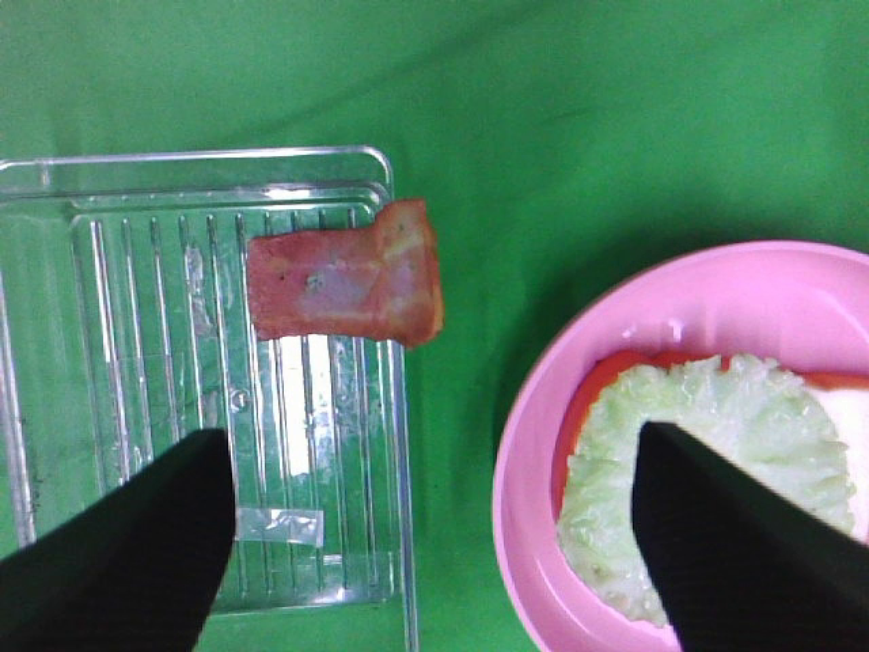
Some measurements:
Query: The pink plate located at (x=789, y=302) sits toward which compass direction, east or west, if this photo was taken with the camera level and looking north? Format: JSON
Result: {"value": "east"}
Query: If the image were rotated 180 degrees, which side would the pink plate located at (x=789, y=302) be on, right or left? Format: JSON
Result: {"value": "left"}
